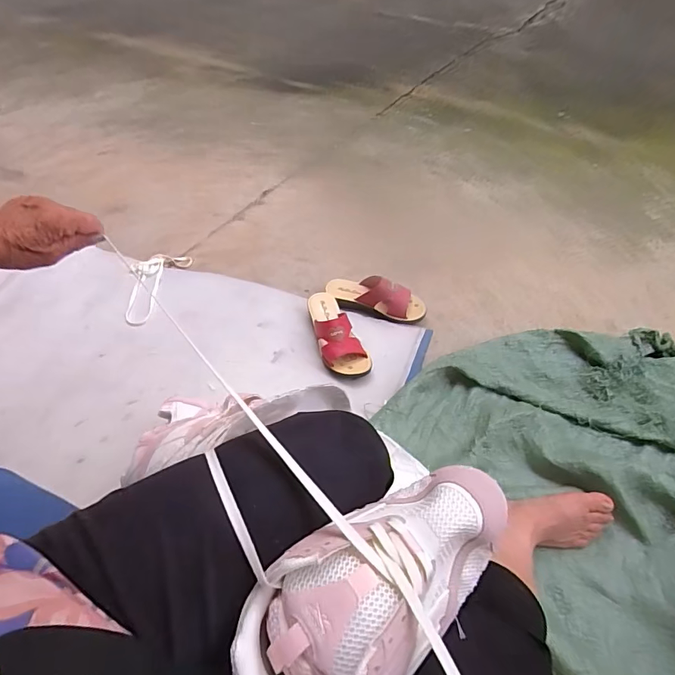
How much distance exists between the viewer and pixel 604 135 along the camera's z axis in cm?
153.2

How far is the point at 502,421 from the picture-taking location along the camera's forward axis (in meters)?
0.768

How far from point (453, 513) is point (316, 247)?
91.7 cm

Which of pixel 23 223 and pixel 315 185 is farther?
pixel 315 185

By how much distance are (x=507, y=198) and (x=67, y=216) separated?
3.918ft

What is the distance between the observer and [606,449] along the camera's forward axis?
2.533 feet

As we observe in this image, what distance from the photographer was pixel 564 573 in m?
0.647

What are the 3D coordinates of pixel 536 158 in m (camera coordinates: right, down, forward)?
(0.627, -0.563, 1.384)

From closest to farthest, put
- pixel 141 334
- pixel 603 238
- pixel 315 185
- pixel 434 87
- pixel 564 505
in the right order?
1. pixel 564 505
2. pixel 141 334
3. pixel 603 238
4. pixel 315 185
5. pixel 434 87

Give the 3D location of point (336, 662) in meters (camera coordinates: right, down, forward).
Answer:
(-0.001, 0.205, 0.277)

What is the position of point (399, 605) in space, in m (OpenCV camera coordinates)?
(0.041, 0.177, 0.290)

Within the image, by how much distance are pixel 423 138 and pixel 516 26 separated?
4.224ft

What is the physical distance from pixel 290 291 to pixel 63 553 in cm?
78.6

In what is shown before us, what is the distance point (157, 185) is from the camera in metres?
1.394

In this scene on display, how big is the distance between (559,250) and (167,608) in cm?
108.7

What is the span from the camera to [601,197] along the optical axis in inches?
49.95

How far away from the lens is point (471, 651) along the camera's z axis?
1.043 feet

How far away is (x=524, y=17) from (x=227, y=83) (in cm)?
157.0

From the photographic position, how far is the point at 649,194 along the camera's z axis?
127.2cm

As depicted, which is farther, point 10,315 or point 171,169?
point 171,169

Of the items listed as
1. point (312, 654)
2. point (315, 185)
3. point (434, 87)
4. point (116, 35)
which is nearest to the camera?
point (312, 654)

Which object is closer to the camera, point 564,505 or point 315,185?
point 564,505

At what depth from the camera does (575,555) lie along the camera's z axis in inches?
26.06
